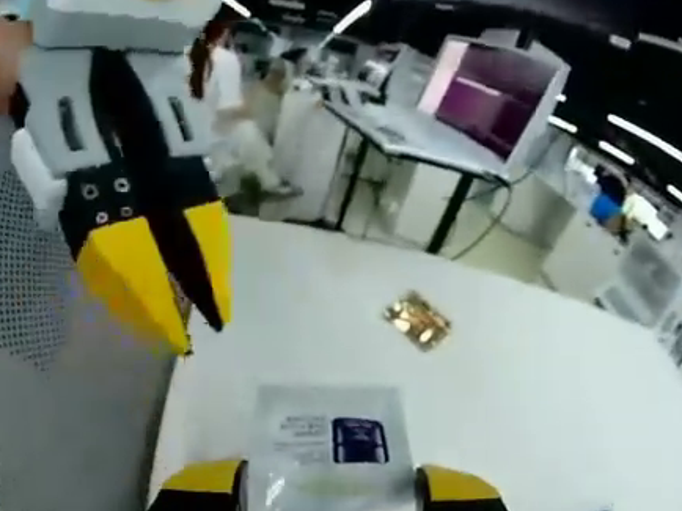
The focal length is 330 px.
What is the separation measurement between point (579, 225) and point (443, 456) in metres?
2.904

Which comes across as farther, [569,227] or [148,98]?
[569,227]

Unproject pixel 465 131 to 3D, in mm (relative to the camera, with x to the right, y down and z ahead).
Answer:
(250, -260, 612)

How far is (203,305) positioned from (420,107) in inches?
30.69

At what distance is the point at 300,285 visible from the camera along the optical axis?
32.6cm

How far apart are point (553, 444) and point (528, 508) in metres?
0.088

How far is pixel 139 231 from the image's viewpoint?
9.3 cm

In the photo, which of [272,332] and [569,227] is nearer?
[272,332]

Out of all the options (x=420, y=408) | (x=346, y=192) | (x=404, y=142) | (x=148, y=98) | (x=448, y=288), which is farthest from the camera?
(x=346, y=192)

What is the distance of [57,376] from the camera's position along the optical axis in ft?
0.521

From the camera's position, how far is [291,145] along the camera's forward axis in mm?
1670

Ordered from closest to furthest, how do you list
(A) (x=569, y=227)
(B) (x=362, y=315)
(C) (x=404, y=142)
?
(B) (x=362, y=315) → (C) (x=404, y=142) → (A) (x=569, y=227)

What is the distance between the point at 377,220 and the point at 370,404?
2.128 m

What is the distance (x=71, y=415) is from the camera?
143mm

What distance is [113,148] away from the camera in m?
0.094

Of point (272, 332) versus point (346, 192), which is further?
point (346, 192)

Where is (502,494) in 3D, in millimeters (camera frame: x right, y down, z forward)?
(129, 177, 185)

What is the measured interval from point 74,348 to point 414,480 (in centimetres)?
24.2

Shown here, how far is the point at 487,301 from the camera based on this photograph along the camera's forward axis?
1.372 ft

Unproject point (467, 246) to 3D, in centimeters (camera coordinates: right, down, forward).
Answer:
(103.0, -10.2, 259.2)

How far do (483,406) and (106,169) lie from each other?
315 millimetres

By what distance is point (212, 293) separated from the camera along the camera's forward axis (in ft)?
0.369

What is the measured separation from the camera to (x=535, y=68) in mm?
455
